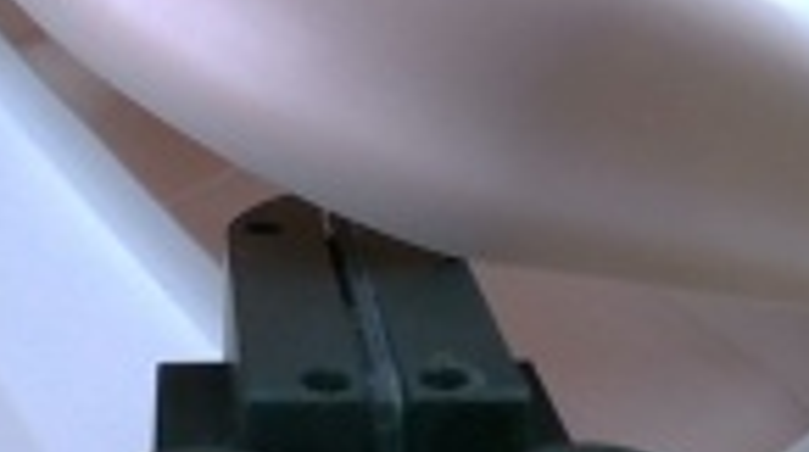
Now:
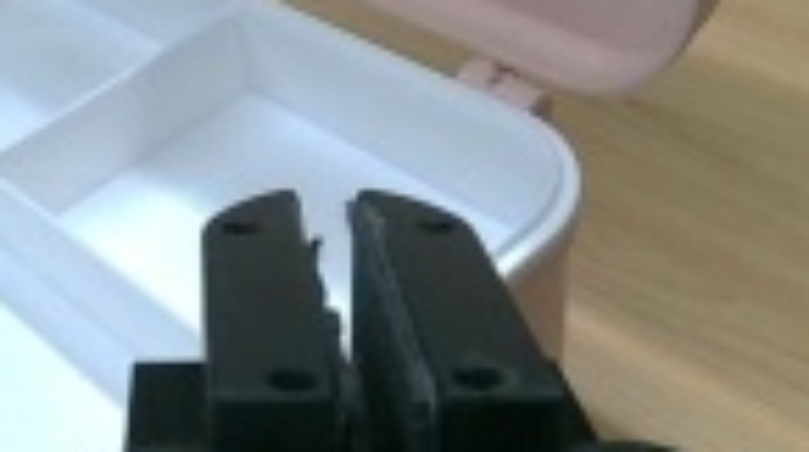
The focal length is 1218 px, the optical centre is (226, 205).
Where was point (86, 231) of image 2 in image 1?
hidden
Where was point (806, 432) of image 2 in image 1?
out of view
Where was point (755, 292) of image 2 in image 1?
out of view
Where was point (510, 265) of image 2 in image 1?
out of view
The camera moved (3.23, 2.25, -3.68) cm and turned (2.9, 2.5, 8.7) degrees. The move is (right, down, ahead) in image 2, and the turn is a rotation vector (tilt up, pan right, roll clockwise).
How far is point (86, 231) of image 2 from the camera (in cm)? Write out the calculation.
Match in image 1: hidden, so can't triangulate
Estimated depth ≈ 27.2 cm
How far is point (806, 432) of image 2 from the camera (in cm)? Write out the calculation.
Match in image 1: out of view, so can't triangulate
Estimated depth ≈ 32.4 cm
